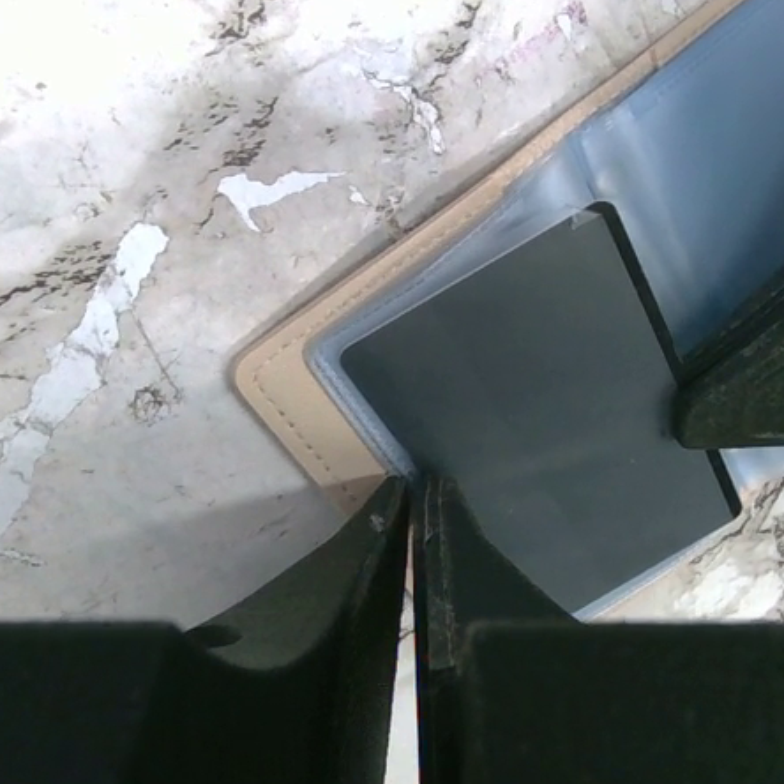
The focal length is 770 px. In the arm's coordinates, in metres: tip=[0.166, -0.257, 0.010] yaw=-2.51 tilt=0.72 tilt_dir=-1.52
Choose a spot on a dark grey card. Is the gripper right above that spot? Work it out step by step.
Dark grey card: at (511, 376)
Going straight down, the gripper lands at: (401, 482)
Error right in the picture ≈ 0.019 m
Error up in the picture ≈ 0.022 m
Picture right, in the arm's axes = (cos(yaw), sin(yaw)) = (cos(-2.51), sin(-2.51)) = (-0.807, -0.590)
Picture up, in the arm's axes = (-sin(yaw), cos(yaw)) = (0.590, -0.807)
Move = error right * picture right + error up * picture up = 0.019 * (-0.807, -0.590) + 0.022 * (0.590, -0.807) = (-0.002, -0.029) m
Target = tip + move = (0.166, -0.257) + (-0.002, -0.029) = (0.164, -0.286) m
Length of the move = sqrt((-0.002)^2 + (-0.029)^2) = 0.029 m
Lined up (within 0.02 m)? 0.029 >= 0.02, so no
